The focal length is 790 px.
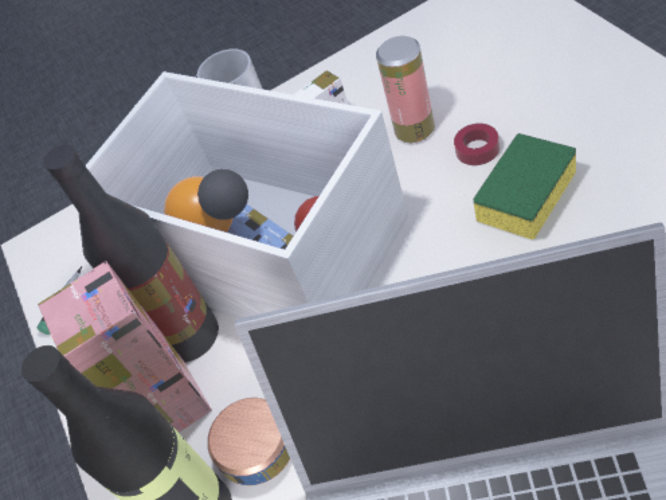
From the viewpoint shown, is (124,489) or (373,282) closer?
(124,489)

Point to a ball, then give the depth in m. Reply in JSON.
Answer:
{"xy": [223, 194], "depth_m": 0.851}

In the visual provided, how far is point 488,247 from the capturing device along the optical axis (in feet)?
2.934

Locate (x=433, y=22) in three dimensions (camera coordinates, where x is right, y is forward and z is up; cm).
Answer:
(14.6, 116.6, 33.2)

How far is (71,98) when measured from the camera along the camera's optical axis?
2339mm

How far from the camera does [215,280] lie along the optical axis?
85.9 cm

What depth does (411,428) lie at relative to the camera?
70.9 centimetres

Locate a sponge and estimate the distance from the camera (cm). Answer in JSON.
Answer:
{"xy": [525, 186], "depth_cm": 88.5}

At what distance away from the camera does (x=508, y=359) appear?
669mm

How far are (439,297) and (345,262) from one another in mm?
217

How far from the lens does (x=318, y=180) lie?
97.1cm

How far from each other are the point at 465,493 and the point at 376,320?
0.198 meters

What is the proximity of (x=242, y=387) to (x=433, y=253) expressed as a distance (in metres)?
0.265

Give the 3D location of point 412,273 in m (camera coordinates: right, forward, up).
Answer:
(0.091, 0.898, -0.027)

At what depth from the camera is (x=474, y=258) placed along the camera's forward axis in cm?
89.0

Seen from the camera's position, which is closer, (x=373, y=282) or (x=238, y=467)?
(x=238, y=467)

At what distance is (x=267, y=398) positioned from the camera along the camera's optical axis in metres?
0.688

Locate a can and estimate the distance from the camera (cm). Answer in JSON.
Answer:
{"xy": [247, 442], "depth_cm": 77.5}

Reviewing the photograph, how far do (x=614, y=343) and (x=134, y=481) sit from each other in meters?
0.414
